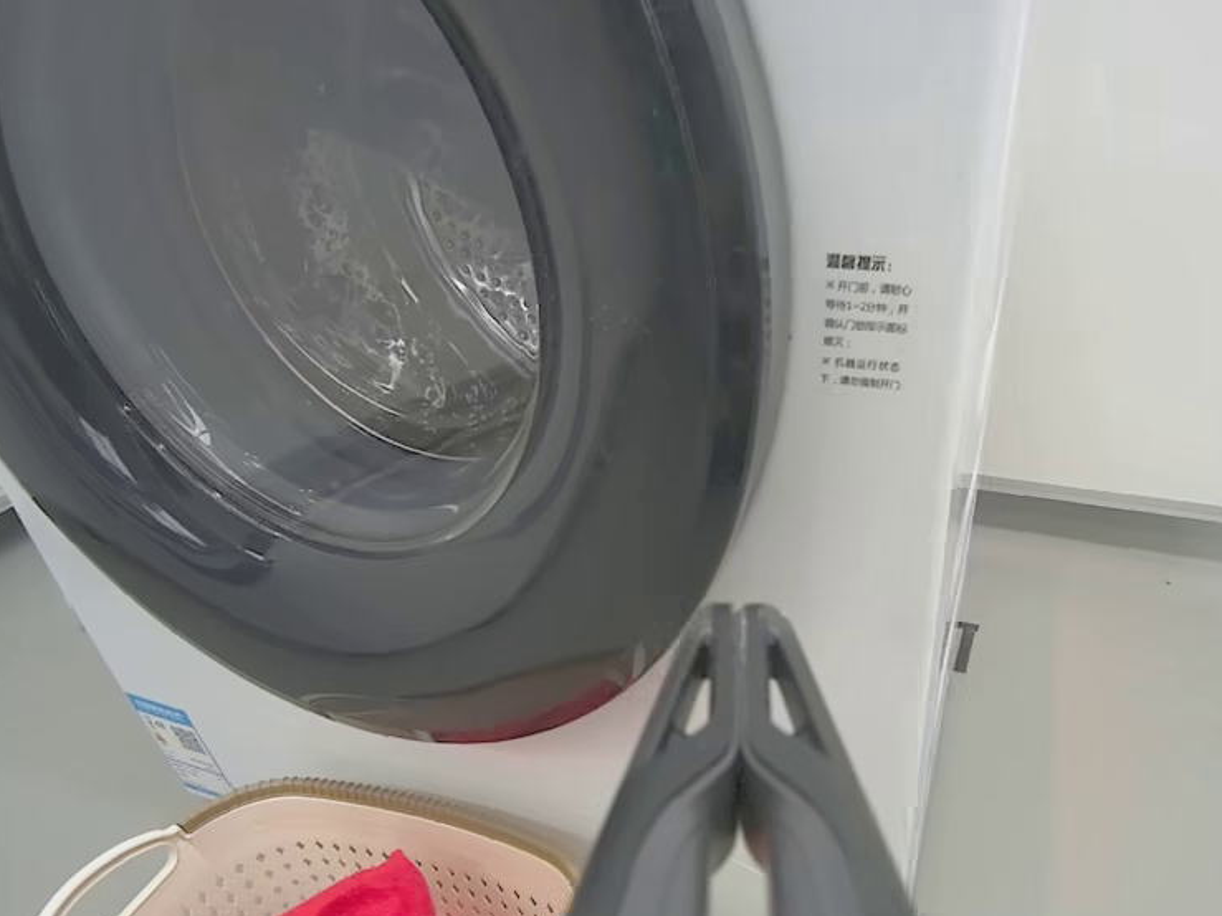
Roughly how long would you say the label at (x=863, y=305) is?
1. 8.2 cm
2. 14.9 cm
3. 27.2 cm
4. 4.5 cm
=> 4. 4.5 cm
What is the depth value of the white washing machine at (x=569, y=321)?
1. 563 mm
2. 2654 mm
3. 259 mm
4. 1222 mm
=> 3. 259 mm
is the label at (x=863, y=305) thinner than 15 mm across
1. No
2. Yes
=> 1. No
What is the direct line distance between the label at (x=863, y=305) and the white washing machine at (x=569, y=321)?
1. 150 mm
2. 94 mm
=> 2. 94 mm
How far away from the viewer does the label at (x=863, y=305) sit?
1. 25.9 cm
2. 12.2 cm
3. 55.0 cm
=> 1. 25.9 cm
